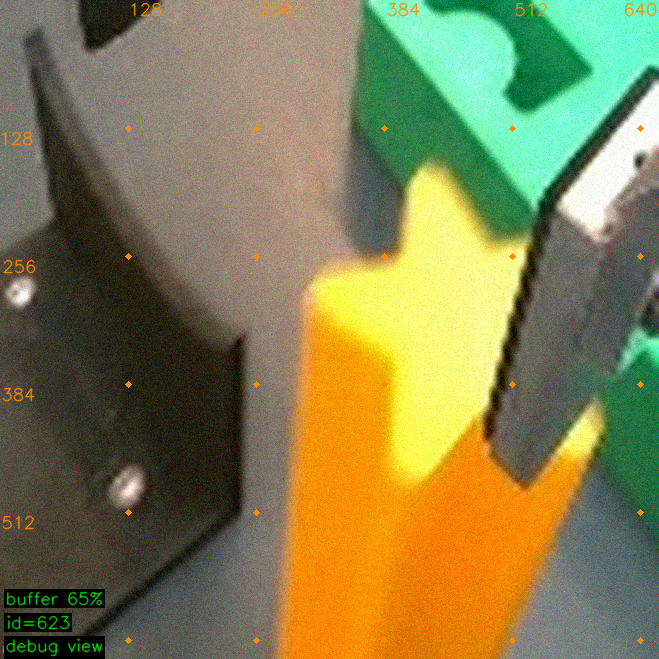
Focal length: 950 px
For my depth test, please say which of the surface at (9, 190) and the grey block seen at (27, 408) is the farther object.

The surface at (9, 190)

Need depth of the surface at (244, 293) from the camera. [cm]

Roughly 36.3 centimetres

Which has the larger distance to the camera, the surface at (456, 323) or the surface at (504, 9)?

The surface at (504, 9)

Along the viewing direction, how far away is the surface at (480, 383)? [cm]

Roughly 16.5 centimetres

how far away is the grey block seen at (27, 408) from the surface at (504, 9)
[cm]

Roughly 22.5 centimetres

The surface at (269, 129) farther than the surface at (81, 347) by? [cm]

Roughly 7.0 centimetres

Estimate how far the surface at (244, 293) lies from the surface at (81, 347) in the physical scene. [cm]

Roughly 6.5 centimetres

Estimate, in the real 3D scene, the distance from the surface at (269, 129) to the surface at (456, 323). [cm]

Roughly 24.7 centimetres

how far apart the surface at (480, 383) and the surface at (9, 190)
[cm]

Roughly 26.7 centimetres

